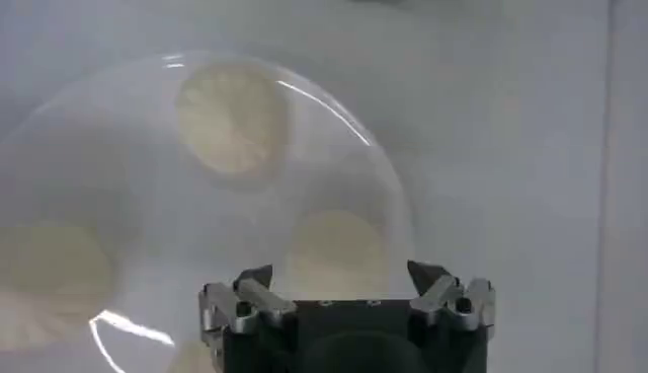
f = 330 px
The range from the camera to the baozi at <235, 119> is 26.2 centimetres.
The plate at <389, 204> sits 28.0 centimetres from the camera.
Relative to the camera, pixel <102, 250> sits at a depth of 23.8 centimetres.
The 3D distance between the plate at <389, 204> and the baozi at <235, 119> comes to 14.4 centimetres.
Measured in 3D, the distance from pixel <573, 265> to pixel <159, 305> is 39.2 centimetres.
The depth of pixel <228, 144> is 26.4 centimetres.
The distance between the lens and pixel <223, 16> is 28.2 centimetres.
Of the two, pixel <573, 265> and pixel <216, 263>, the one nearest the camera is pixel <216, 263>.
